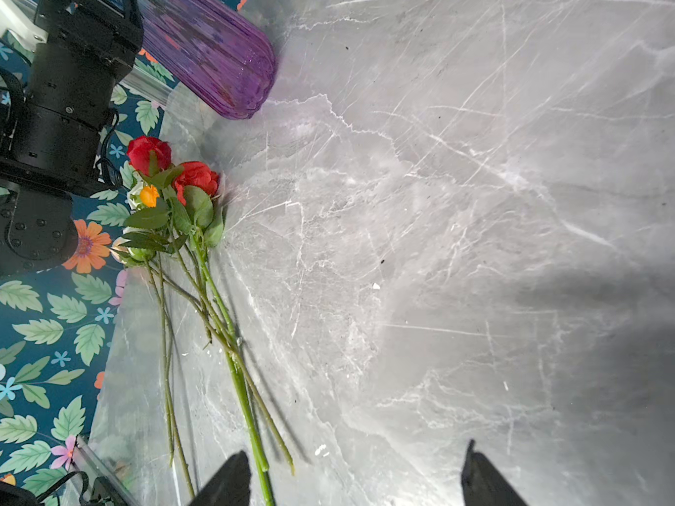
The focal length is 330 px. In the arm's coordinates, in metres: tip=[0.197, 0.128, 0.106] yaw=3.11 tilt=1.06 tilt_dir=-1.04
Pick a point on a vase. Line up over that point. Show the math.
Vase: pixel (201, 39)
Going straight down, the gripper lands at: (487, 445)
Error right in the image ≈ -0.217 m
Error up in the image ≈ 0.372 m
Image right, in the arm's axes = (cos(yaw), sin(yaw)) = (cos(3.11), sin(3.11)) = (-1.000, 0.032)
Image up, in the arm's axes = (-sin(yaw), cos(yaw)) = (-0.032, -1.000)
Move = error right × image right + error up × image up = -0.217 × (-1.000, 0.032) + 0.372 × (-0.032, -1.000) = (0.205, -0.379) m
Goal = tip + move = (0.197, 0.128) + (0.205, -0.379) = (0.402, -0.251) m
Length of the move = √(0.205² + (-0.379)²) = 0.431 m
Lined up before the move (within 0.02 m)? 0.431 ≥ 0.02, so no
